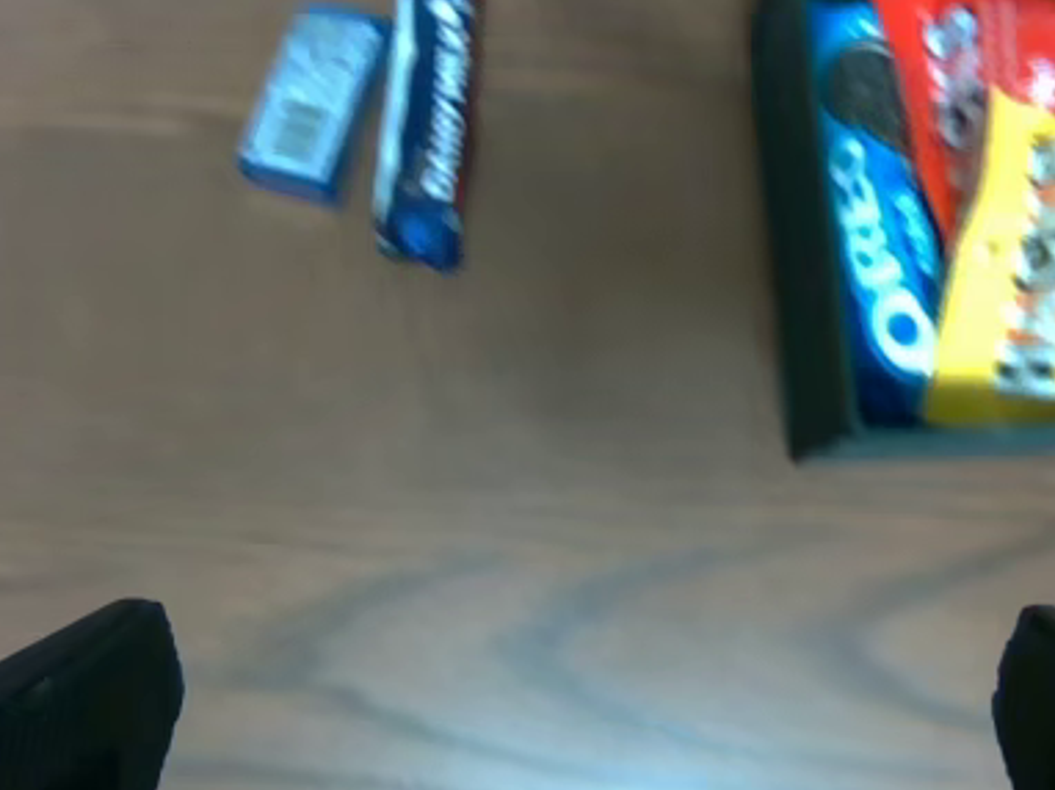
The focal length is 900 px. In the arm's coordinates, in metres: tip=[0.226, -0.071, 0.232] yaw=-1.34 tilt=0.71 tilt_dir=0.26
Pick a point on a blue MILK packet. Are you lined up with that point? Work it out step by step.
Blue MILK packet: pixel (423, 139)
Where the gripper would land if lowered straight down: (593, 591)
Gap right in the picture ≈ -0.067 m
Gap up in the picture ≈ 0.170 m
Picture right, in the arm's axes = (cos(yaw), sin(yaw)) = (cos(-1.34), sin(-1.34)) = (0.229, -0.973)
Picture up, in the arm's axes = (-sin(yaw), cos(yaw)) = (0.973, 0.229)
Move = gap right × picture right + gap up × picture up = -0.067 × (0.229, -0.973) + 0.170 × (0.973, 0.229) = (0.150, 0.104) m
New position = tip + move = (0.226, -0.071) + (0.150, 0.104) = (0.376, 0.033) m
Distance to move = √(0.150² + 0.104²) = 0.183 m
Lined up (within 0.02 m)? 0.183 ≥ 0.02, so no
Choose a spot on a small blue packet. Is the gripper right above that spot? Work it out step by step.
Small blue packet: pixel (332, 48)
Where the gripper would land if lowered straight down: (593, 591)
Gap right in the picture ≈ -0.107 m
Gap up in the picture ≈ 0.211 m
Picture right, in the arm's axes = (cos(yaw), sin(yaw)) = (cos(-1.34), sin(-1.34)) = (0.229, -0.973)
Picture up, in the arm's axes = (-sin(yaw), cos(yaw)) = (0.973, 0.229)
Move = gap right × picture right + gap up × picture up = -0.107 × (0.229, -0.973) + 0.211 × (0.973, 0.229) = (0.181, 0.152) m
New position = tip + move = (0.226, -0.071) + (0.181, 0.152) = (0.407, 0.081) m
Distance to move = √(0.181² + 0.152²) = 0.236 m
Lined up (within 0.02 m)? 0.236 ≥ 0.02, so no
